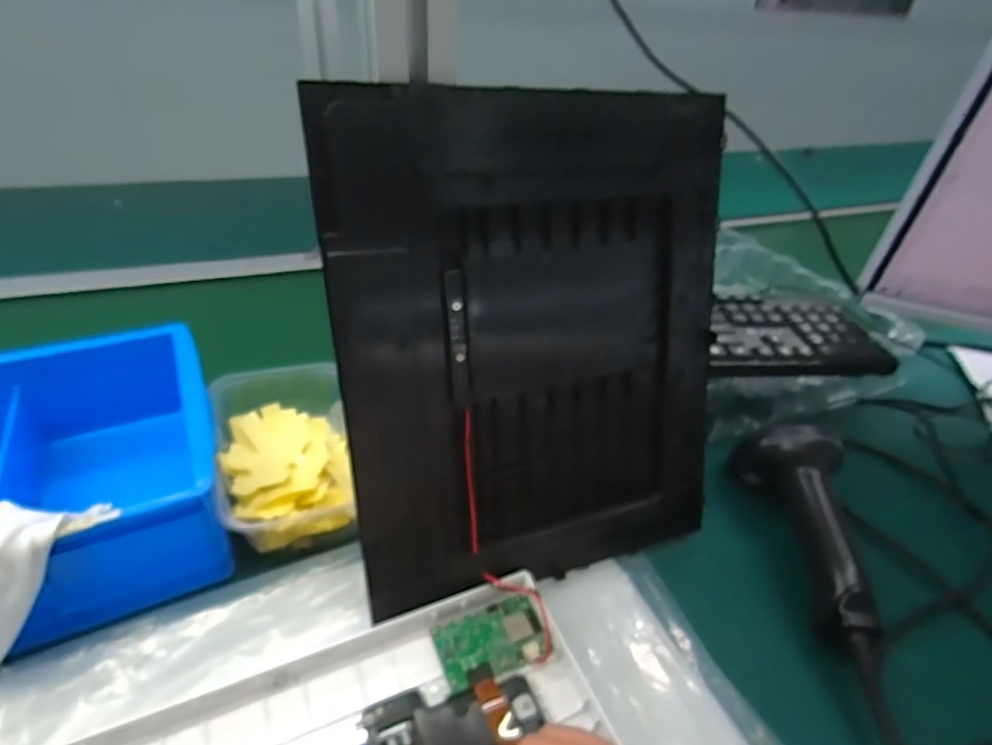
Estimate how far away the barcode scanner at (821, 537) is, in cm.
38.7
